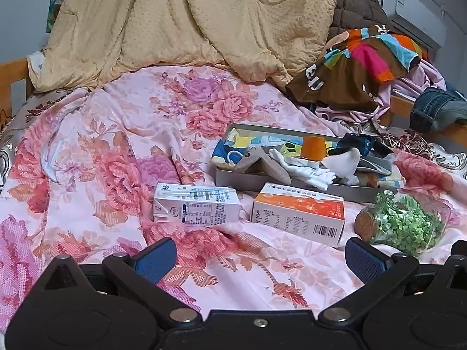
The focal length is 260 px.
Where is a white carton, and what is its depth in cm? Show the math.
Pixel: (197, 205)
Opposite edges: (153, 202), (240, 208)
Size in the image = sqrt((240 - 153)^2 + (208 - 202)^2) = 87 px
Physical size ≈ 11.4 cm
Depth = focal length * physical size / size in the image = 260 * 11.4 / 87 = 34.1 cm
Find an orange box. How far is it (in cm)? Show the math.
Pixel: (298, 214)
Opposite edges: (256, 197), (344, 224)
Size in the image = sqrt((344 - 256)^2 + (224 - 197)^2) = 92 px
Physical size ≈ 12.7 cm
Depth = focal length * physical size / size in the image = 260 * 12.7 / 92 = 35.9 cm
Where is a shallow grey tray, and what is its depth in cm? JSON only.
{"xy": [244, 177], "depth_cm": 44.1}
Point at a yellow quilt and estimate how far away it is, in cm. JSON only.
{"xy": [188, 9], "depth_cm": 89.1}
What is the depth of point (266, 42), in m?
1.024
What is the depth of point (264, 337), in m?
0.053
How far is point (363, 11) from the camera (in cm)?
91.8
